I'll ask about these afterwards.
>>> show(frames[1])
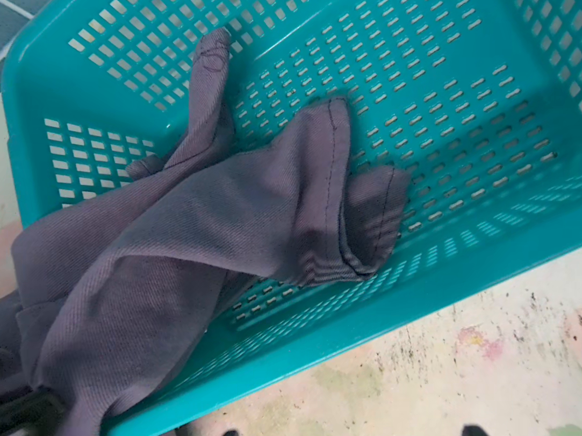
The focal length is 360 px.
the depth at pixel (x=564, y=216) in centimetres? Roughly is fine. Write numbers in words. Twelve centimetres.
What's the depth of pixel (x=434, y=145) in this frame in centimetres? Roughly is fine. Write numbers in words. Twenty-four centimetres.
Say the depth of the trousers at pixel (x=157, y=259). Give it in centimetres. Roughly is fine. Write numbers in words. Twenty centimetres.
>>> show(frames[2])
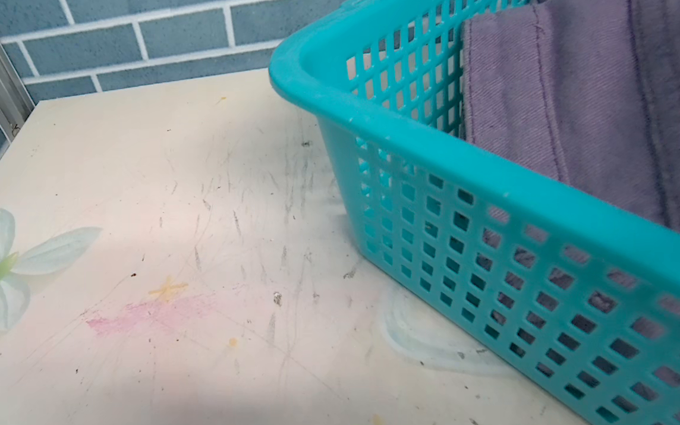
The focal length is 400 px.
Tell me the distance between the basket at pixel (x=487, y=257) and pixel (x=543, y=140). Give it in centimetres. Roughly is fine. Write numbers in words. Nine centimetres.
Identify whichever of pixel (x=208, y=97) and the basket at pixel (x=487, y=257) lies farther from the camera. Pixel (x=208, y=97).
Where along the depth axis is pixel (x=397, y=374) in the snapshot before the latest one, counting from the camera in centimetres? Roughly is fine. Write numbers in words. Twenty-four centimetres.
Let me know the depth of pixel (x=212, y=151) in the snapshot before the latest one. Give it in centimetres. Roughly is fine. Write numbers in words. Twenty-seven centimetres.
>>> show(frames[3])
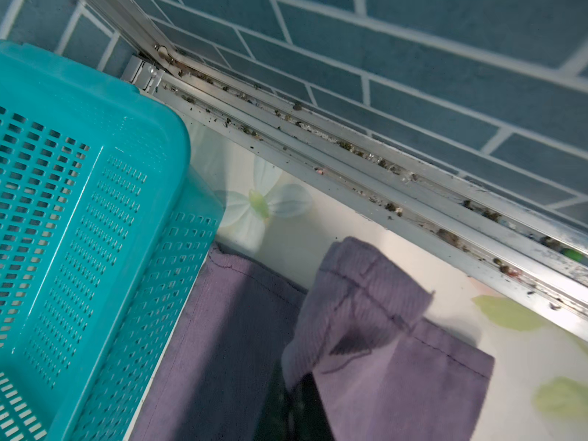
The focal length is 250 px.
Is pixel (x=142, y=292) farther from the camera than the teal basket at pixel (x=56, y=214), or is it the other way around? The teal basket at pixel (x=56, y=214).
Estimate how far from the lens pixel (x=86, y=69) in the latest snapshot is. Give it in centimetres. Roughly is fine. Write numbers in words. Seventeen centimetres.
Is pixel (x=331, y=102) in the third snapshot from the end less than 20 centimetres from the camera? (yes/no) No.
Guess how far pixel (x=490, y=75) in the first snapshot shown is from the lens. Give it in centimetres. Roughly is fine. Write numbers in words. Twenty-three centimetres.
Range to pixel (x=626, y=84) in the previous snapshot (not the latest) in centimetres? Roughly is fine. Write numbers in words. Twenty-two centimetres.
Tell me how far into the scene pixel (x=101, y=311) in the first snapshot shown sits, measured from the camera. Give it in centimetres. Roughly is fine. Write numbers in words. Nineteen centimetres.
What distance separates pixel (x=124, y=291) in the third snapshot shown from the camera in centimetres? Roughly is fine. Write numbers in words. Thirteen centimetres.
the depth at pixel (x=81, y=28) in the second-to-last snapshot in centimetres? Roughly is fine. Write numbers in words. Thirty-six centimetres.
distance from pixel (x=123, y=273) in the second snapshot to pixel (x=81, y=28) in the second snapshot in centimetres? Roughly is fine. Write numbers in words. Twenty-eight centimetres.
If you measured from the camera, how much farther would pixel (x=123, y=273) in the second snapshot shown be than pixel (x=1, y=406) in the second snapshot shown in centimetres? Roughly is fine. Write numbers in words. Six centimetres.
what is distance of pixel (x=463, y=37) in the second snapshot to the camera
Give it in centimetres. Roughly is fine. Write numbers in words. Twenty-five centimetres.
